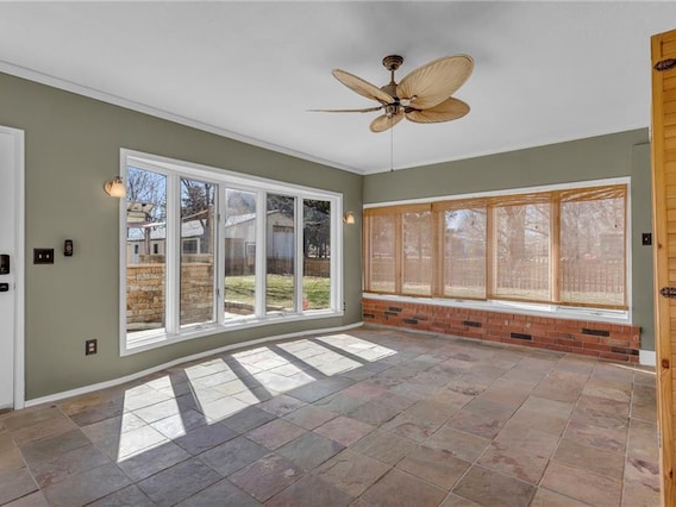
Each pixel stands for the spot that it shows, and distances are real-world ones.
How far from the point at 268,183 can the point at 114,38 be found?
260 centimetres

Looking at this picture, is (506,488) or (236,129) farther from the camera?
(236,129)

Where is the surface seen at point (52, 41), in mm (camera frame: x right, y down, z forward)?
(-1962, -1462, 2540)

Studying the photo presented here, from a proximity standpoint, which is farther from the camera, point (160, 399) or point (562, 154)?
point (562, 154)

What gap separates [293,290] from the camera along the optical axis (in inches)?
221

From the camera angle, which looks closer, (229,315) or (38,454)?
(38,454)

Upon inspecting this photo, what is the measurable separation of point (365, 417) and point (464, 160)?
4018 mm

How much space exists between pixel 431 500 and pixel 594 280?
3706 mm

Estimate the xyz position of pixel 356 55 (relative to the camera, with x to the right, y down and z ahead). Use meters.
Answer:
(0.13, -1.44, 2.68)

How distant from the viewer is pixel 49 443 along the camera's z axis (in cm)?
241

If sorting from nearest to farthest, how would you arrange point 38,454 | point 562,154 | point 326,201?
point 38,454 < point 562,154 < point 326,201

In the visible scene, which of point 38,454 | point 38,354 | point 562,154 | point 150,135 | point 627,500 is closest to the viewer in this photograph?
point 627,500

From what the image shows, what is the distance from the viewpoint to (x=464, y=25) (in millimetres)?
2326

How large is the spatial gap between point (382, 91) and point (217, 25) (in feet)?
3.74

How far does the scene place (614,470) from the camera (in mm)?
2126

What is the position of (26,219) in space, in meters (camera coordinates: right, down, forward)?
(-2.50, -0.27, 2.96)

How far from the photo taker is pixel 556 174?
463 cm

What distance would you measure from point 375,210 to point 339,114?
262 cm

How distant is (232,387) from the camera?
3.37m

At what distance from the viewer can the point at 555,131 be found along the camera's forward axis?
433 cm

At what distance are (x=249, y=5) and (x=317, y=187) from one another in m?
3.50

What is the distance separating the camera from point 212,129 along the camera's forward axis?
4.25 meters

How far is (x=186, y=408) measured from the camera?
2.92 metres
